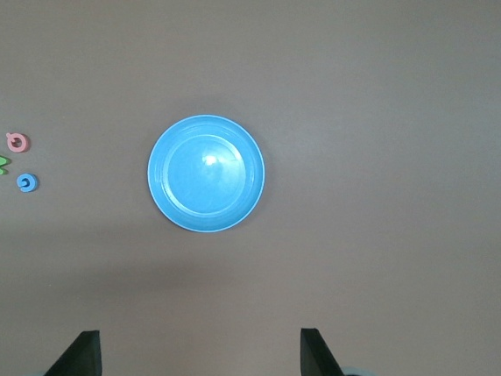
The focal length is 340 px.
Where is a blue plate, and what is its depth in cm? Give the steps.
Position in the image: (206, 174)
Endpoints: (148, 173), (264, 173)
Size in pixels = 264 - 148 = 116 px
Real size ≈ 19.6 cm
Distance = focal length × real size / size in pixels = 340 × 19.6 / 116 = 57.4 cm
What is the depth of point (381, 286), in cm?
61.5
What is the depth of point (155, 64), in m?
0.577
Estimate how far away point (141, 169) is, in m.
0.596
